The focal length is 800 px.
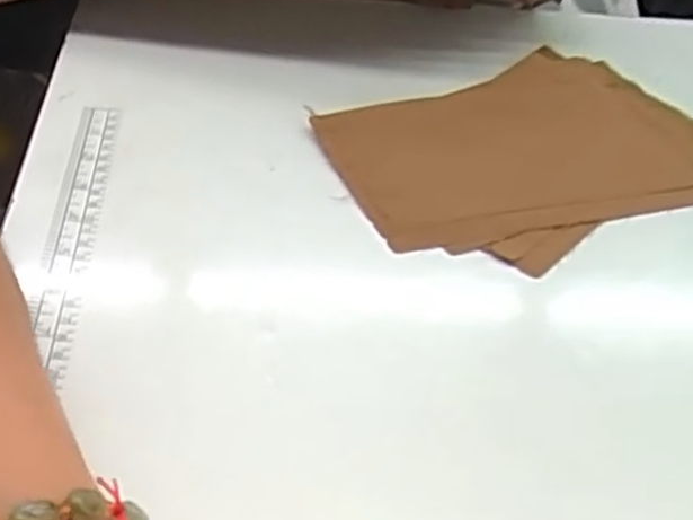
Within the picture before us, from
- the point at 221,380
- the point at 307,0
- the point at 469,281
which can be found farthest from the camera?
the point at 307,0

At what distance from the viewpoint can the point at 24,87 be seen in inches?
30.08

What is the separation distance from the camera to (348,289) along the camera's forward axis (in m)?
0.417

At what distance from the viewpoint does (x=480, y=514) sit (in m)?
0.461

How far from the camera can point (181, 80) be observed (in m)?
0.474

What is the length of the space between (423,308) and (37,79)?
1.800 ft

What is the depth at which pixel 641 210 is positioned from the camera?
0.454 m

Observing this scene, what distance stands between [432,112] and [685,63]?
0.250 metres

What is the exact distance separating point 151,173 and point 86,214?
0.181ft

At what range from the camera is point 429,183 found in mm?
418

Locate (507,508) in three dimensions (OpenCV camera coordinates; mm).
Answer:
(86, 137, 461)

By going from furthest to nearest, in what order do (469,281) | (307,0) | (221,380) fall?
1. (307,0)
2. (221,380)
3. (469,281)

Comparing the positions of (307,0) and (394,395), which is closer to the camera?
(394,395)

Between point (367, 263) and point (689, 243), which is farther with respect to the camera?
point (689, 243)

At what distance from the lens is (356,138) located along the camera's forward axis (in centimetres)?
45.5

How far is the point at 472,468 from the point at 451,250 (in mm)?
131

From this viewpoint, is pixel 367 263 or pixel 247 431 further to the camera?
pixel 247 431

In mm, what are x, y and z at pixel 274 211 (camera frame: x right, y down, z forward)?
(-38, -25, 415)

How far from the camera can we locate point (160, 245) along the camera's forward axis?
0.422 meters

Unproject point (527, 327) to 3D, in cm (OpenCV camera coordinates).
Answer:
(8.7, 3.4, 41.9)

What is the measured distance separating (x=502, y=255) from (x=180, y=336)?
17.5cm

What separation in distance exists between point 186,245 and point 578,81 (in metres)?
0.270

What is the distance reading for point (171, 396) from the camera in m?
0.454
